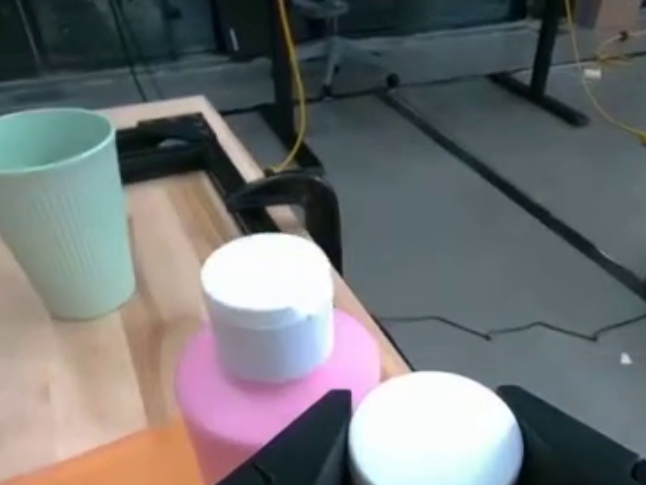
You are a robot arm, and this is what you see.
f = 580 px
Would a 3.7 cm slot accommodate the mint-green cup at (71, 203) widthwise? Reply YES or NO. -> NO.
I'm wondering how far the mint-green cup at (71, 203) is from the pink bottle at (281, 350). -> 23.3 cm.
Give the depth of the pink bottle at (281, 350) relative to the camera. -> 12.3 cm.
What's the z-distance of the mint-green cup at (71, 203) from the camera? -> 29.9 cm.
